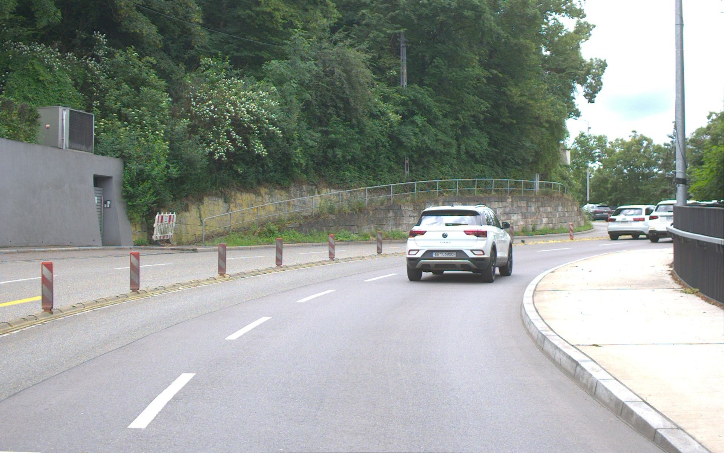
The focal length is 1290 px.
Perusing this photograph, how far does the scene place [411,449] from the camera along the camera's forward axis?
8.37m

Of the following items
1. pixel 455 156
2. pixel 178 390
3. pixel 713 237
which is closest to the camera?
pixel 178 390

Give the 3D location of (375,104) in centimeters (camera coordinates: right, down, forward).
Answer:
(64, -490, 5448)

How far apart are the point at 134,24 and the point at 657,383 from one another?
37.3 m

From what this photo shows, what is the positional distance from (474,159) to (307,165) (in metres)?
15.1

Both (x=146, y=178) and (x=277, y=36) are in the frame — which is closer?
(x=146, y=178)

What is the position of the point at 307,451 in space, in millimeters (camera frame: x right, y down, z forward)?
(-337, 1461, 8283)

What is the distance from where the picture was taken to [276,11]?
173 ft

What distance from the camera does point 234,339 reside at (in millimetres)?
14838

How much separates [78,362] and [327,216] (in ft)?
125

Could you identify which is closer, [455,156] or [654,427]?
[654,427]

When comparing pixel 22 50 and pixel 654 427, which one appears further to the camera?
pixel 22 50

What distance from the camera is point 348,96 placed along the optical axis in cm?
5353

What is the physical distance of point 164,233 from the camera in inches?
1734

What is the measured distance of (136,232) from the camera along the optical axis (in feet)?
135

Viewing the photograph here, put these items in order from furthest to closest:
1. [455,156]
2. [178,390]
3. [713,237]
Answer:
1. [455,156]
2. [713,237]
3. [178,390]

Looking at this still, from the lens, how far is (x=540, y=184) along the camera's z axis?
73.0 m

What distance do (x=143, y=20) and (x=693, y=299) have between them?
3277 centimetres

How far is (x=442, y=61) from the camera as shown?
6032cm

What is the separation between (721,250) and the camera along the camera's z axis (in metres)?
18.4

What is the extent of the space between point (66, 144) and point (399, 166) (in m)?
21.3

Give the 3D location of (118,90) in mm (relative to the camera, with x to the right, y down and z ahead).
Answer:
(-8307, -4491, 44545)

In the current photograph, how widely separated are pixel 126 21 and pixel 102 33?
4.34m
